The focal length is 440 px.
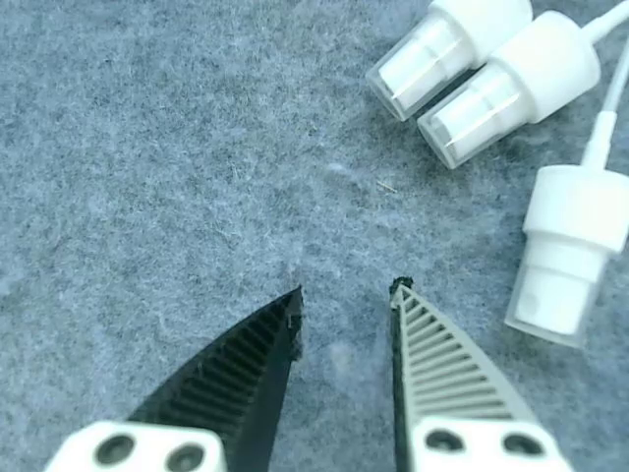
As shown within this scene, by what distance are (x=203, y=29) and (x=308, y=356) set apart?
0.361 feet

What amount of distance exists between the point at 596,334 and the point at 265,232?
3.68 inches

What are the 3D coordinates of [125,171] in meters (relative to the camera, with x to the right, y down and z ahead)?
(-0.063, -0.022, 0.150)

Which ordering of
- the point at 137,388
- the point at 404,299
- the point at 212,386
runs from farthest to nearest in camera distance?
the point at 137,388, the point at 404,299, the point at 212,386

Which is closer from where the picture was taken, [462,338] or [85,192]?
[462,338]

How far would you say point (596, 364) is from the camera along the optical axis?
4.46 inches

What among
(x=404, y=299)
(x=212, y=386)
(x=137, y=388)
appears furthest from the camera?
(x=137, y=388)

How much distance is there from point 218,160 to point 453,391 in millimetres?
96

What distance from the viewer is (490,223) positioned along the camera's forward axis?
0.122m

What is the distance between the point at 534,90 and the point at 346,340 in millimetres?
80

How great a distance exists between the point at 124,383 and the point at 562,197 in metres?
0.137

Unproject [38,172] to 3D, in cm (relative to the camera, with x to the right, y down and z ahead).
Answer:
(-9.8, -2.3, 15.9)

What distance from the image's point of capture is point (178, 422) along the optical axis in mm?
84

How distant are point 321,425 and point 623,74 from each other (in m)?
0.124

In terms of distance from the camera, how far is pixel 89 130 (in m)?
0.155

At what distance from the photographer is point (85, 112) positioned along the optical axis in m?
0.156

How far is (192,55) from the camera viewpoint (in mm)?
147

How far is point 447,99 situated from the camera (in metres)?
0.113

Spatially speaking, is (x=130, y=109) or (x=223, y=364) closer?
(x=223, y=364)

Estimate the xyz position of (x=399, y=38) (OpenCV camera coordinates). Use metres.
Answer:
(0.026, -0.058, 0.131)

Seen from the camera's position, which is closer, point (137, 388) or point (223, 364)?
point (223, 364)

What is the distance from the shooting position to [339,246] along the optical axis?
0.131m

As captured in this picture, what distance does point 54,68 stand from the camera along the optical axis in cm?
16.0
